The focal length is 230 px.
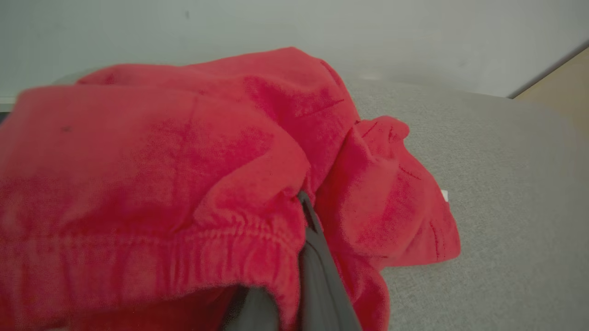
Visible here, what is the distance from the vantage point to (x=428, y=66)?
19.51 inches

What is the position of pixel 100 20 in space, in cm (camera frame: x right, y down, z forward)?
(-27.4, -23.1, 30.3)

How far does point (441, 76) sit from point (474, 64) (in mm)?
73

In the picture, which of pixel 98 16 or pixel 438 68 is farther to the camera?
pixel 438 68

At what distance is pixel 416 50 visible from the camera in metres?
0.45

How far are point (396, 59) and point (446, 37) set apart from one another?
0.10 m

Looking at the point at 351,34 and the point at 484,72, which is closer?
the point at 351,34

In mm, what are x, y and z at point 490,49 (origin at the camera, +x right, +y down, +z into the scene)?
(430, -291, 466)

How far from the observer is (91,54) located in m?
0.34

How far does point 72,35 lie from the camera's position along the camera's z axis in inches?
12.16

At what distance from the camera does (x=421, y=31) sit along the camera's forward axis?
41.7cm

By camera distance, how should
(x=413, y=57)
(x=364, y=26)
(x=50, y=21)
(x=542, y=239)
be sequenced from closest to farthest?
(x=542, y=239) < (x=50, y=21) < (x=364, y=26) < (x=413, y=57)

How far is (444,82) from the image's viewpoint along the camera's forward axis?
538 millimetres

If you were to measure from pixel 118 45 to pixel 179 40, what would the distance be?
0.09 metres

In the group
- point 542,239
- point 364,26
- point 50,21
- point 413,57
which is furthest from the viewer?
point 413,57

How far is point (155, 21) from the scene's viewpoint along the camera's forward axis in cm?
32.4

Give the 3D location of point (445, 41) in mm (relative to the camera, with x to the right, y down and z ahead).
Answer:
(306, -286, 439)

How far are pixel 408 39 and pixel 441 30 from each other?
0.06 meters

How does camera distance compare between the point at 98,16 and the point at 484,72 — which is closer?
the point at 98,16

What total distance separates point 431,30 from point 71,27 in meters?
0.60

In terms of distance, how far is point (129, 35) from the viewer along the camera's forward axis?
330 millimetres

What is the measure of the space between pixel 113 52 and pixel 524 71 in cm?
90.2

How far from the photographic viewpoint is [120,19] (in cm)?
30.9
